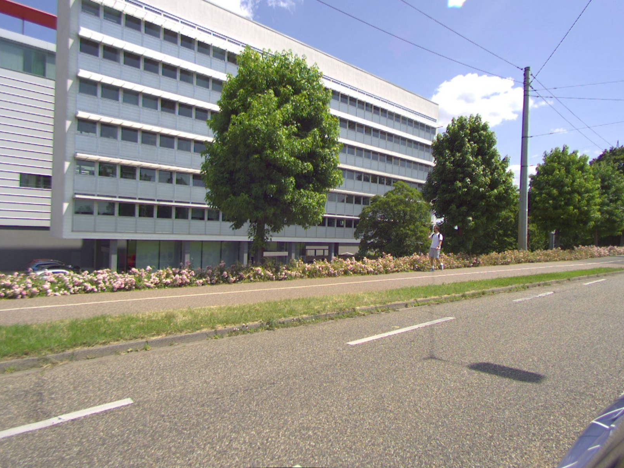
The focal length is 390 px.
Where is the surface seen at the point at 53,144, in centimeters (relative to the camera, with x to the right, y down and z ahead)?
(-2531, -848, 3658)

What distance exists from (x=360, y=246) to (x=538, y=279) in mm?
29134

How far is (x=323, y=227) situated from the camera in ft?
172

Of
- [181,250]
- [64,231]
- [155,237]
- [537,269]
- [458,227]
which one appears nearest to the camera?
[537,269]

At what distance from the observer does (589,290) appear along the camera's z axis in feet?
37.8

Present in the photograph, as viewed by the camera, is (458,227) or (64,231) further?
(64,231)

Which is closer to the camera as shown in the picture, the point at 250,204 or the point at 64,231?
the point at 250,204

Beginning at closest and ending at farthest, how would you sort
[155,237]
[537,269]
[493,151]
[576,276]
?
[576,276]
[537,269]
[493,151]
[155,237]

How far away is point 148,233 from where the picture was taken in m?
36.8

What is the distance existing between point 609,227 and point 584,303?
32.6 meters

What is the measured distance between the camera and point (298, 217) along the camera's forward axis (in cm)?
1255

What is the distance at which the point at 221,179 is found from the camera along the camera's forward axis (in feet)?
38.6

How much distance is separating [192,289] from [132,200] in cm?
2820

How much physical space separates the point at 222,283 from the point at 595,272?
49.6 ft

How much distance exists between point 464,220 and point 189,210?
28.4 meters

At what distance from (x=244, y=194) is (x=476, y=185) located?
40.4ft

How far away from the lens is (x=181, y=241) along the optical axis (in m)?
40.9

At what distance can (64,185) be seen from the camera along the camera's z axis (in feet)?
105

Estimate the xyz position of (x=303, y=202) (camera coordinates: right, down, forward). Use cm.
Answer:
(-29, -98, 1232)

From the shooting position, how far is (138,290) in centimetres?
952

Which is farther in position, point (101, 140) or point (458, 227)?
point (101, 140)

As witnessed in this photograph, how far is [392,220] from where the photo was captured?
40.9m

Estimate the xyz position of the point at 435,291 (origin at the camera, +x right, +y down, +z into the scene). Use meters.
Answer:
(3.07, 1.39, 9.81)
